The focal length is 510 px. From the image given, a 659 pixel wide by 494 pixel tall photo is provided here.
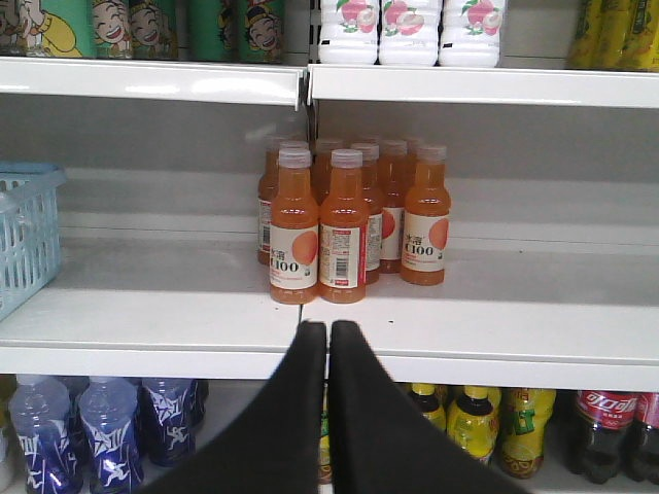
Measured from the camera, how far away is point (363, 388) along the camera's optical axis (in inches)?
3.37

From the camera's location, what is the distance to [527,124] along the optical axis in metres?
0.824

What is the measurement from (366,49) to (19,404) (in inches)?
24.10

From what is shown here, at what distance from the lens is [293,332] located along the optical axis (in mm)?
595

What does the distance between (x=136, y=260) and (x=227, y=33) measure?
0.364m

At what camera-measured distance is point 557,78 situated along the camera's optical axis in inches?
17.70

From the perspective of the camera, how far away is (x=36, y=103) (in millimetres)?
815

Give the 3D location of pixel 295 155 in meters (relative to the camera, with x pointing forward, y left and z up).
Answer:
(0.615, 0.039, 0.091)

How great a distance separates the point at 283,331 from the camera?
1.957 feet

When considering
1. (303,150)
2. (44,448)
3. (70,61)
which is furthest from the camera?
(44,448)

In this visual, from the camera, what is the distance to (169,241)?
2.844 feet

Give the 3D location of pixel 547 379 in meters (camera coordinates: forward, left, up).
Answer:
(0.559, -0.240, -0.161)

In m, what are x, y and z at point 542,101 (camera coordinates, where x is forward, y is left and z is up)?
(0.453, -0.190, 0.115)

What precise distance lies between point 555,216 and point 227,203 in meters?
0.557

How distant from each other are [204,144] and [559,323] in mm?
588

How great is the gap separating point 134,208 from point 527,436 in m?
0.716

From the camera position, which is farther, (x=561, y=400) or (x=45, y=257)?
(x=561, y=400)

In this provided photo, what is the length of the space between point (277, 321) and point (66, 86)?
13.15 inches

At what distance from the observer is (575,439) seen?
785 mm

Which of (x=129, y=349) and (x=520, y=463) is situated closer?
(x=129, y=349)

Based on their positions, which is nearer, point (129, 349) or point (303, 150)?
point (129, 349)

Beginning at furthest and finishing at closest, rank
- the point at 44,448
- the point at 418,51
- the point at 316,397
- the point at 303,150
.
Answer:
the point at 44,448 > the point at 303,150 > the point at 418,51 > the point at 316,397

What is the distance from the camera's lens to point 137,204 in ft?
2.839
